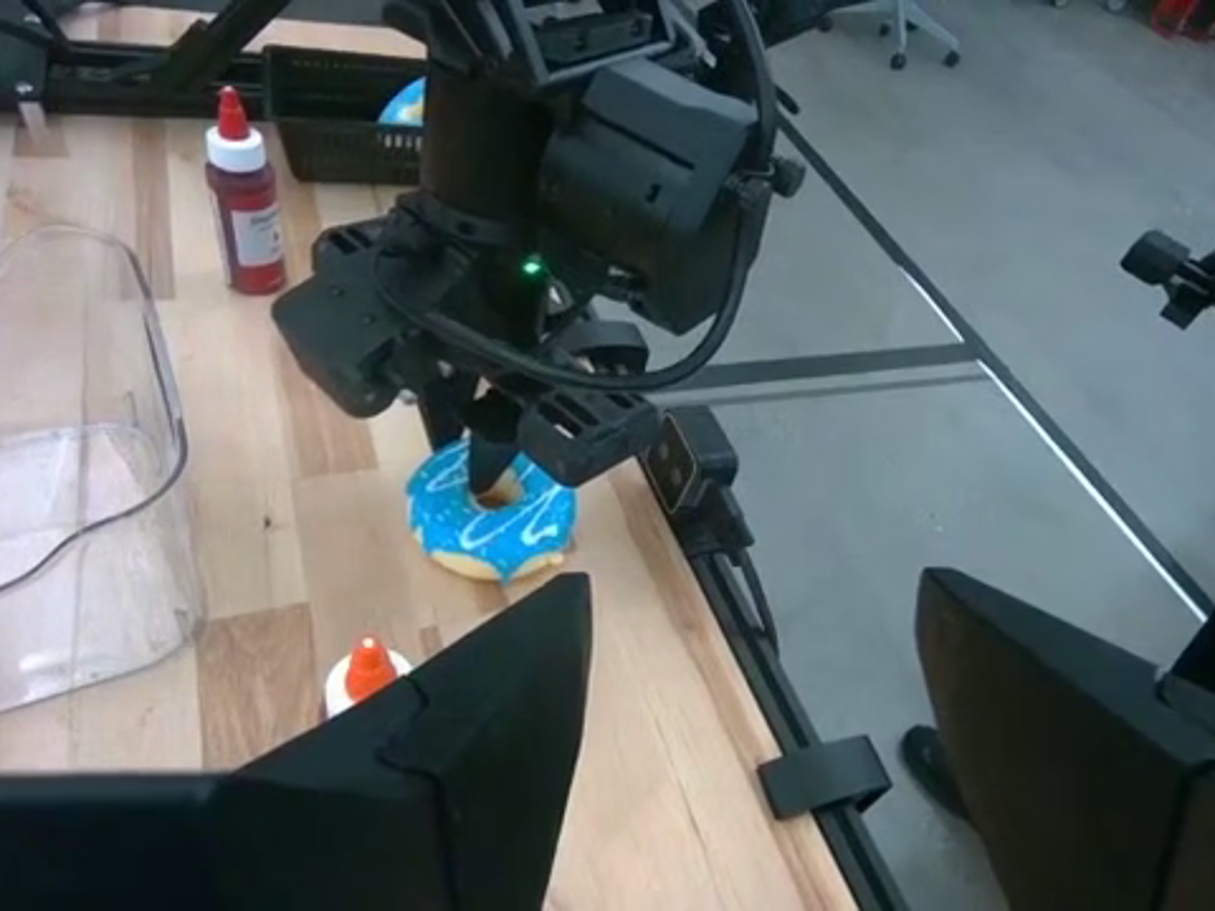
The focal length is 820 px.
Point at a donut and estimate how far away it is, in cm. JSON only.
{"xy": [492, 545], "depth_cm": 38.9}
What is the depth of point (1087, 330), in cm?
246.6
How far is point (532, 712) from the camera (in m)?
0.08
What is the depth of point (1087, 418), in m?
2.16
